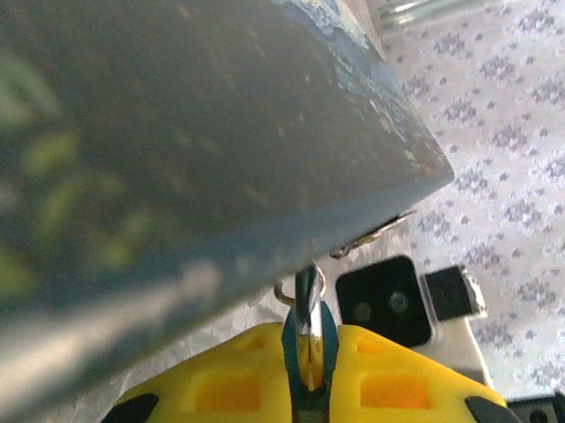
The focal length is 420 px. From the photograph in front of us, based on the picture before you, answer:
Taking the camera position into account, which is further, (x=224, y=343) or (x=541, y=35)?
(x=541, y=35)

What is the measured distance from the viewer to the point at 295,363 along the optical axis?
76 mm

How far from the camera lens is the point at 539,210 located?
582mm

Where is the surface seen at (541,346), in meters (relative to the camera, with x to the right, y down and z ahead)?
(0.351, 0.183, 0.564)

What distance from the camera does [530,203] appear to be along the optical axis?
58.7 centimetres

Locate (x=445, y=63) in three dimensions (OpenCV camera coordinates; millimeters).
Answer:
(263, -239, 660)

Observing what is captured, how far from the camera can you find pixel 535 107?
597 millimetres

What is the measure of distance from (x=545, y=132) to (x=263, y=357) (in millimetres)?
653

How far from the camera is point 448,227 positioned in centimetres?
63.5

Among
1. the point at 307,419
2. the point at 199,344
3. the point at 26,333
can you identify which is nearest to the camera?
the point at 26,333

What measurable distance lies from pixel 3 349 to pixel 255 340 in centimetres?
5.4

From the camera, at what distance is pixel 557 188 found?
1.882 ft

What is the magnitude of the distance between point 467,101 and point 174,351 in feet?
2.01

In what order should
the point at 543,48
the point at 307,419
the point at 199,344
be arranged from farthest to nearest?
1. the point at 543,48
2. the point at 199,344
3. the point at 307,419

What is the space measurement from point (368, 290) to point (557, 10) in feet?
2.11

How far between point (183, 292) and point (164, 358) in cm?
14.1

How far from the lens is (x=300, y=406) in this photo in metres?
0.07

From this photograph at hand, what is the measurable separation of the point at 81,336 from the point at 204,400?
0.04 meters

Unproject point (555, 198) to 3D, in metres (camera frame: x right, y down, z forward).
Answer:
(0.382, -0.019, 0.574)

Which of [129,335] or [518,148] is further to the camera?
[518,148]

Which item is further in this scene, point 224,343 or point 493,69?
point 493,69

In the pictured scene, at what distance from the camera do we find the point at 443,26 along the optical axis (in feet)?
2.19

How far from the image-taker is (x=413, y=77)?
68.1cm
